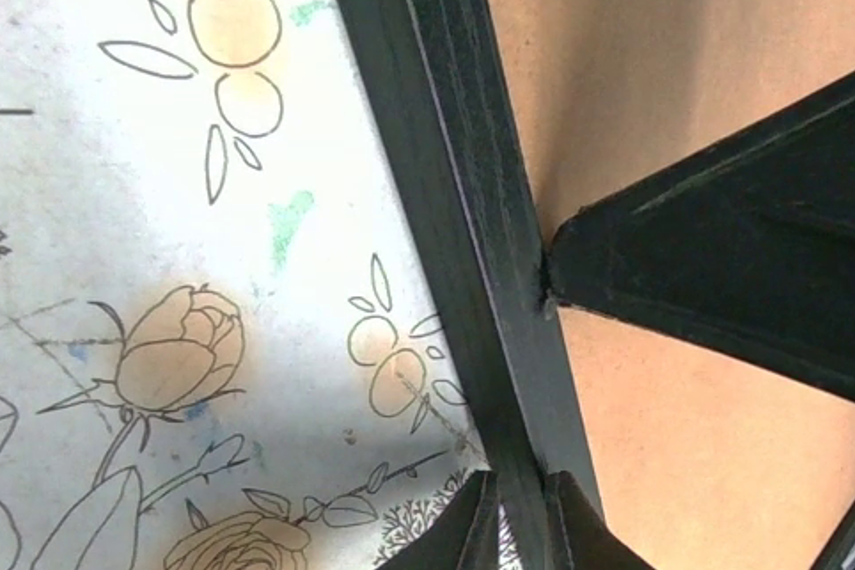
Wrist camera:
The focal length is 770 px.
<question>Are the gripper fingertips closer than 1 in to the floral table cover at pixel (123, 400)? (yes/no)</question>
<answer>No.</answer>
